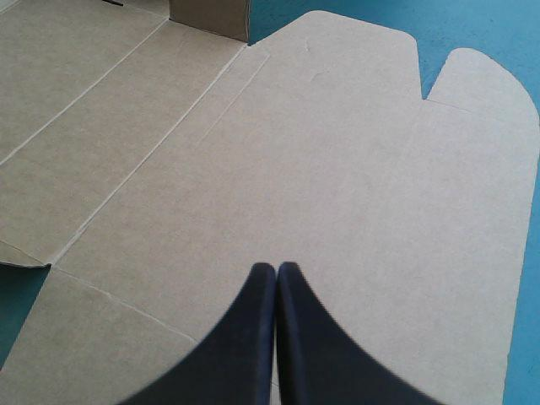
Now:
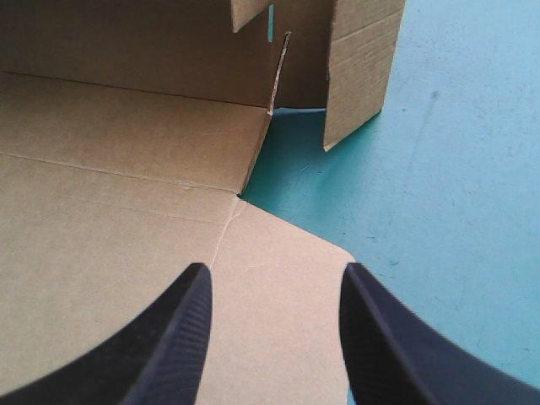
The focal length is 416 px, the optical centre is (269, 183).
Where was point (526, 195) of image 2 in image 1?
out of view
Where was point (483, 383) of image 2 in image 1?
on the gripper
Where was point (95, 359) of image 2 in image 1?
on the gripper
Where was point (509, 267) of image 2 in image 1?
out of view
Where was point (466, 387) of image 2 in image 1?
on the gripper
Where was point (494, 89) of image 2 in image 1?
out of view
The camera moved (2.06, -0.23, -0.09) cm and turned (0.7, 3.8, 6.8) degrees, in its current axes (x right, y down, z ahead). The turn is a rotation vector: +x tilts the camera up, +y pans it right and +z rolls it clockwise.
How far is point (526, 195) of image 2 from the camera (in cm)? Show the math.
Same point in image 1: out of view, so can't triangulate
Depth ≈ 32.3 cm
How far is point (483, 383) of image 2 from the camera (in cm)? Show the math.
Same point in image 1: it moves with the camera, so can't triangulate
Depth ≈ 6.5 cm
